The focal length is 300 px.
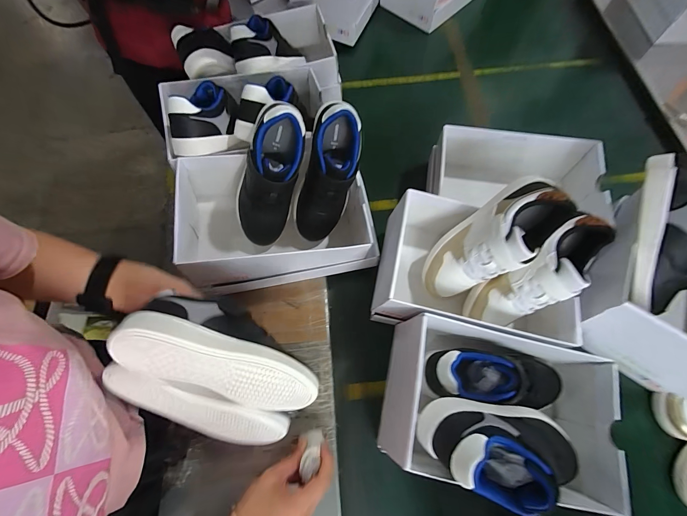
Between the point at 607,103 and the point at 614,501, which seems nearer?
the point at 614,501

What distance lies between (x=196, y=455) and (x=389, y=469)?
1.008 feet

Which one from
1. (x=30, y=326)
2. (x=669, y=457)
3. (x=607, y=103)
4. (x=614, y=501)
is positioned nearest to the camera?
(x=30, y=326)

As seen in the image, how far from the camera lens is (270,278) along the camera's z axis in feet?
1.700

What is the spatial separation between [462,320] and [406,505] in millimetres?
316

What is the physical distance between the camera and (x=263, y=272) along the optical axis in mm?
504

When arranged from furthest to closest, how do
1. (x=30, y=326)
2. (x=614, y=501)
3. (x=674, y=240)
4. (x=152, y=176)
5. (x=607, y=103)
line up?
(x=152, y=176), (x=607, y=103), (x=674, y=240), (x=614, y=501), (x=30, y=326)

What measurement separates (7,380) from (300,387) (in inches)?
9.31

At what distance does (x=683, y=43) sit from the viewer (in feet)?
2.550

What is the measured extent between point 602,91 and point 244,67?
0.876 meters

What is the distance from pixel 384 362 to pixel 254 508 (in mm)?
278

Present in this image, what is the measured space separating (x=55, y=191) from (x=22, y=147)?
0.461m

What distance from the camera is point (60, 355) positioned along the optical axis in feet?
0.877

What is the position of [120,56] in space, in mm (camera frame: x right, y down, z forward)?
(-481, -434, 651)

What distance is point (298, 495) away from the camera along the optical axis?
357 mm

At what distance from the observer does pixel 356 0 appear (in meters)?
0.730

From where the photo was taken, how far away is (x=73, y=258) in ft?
1.148

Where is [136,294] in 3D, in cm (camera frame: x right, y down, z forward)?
(-25.9, 4.6, 37.7)

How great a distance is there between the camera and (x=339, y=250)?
465 mm

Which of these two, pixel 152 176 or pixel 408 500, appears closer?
pixel 408 500

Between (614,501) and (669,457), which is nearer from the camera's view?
(614,501)

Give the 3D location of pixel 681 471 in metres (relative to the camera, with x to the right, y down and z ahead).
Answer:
(0.516, 0.326, 0.461)

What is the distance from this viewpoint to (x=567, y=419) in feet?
1.540
